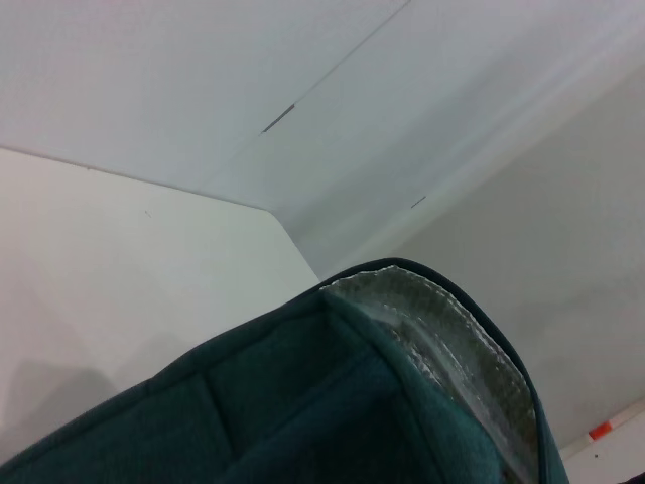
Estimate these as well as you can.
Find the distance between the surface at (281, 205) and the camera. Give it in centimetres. about 83.6 cm
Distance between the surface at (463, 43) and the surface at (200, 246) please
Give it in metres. about 0.386 m
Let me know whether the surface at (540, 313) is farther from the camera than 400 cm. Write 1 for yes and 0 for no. 0
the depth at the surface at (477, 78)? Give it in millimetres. about 837 mm
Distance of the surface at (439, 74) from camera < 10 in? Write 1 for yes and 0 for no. 0
